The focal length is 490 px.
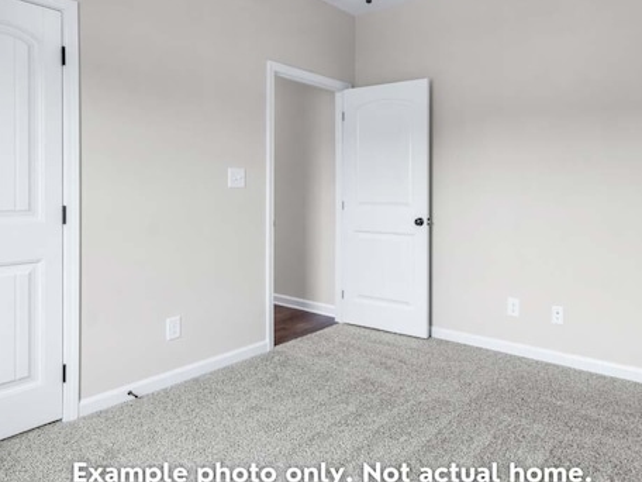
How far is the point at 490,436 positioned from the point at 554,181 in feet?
5.86

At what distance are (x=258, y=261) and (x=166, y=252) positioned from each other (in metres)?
0.74

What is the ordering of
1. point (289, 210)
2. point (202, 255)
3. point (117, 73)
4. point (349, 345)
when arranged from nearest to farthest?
point (117, 73) < point (202, 255) < point (349, 345) < point (289, 210)

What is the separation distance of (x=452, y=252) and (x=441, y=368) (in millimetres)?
950

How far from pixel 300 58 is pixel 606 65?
6.89 feet

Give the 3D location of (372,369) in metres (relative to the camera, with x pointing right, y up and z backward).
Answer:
(0.34, -0.84, -3.22)

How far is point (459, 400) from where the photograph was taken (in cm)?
273

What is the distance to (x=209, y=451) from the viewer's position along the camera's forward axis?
222cm

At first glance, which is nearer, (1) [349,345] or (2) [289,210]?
(1) [349,345]

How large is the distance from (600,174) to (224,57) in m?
2.53

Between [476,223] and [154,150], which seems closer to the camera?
[154,150]

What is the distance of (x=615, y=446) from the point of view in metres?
2.24

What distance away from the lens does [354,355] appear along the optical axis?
11.5 feet

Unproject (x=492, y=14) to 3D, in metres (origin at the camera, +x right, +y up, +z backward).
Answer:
(1.24, 1.64, -3.45)

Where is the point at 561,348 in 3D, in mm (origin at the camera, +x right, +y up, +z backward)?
(1635, -730, -3313)

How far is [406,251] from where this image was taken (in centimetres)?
392

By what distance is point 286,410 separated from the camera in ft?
8.62

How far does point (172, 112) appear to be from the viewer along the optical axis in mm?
2879

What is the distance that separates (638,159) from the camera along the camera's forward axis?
291 centimetres

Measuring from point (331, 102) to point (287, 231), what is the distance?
1.35 metres

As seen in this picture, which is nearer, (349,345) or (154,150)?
(154,150)

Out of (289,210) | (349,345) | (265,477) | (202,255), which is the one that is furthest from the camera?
(289,210)

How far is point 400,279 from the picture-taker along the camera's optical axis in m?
3.97
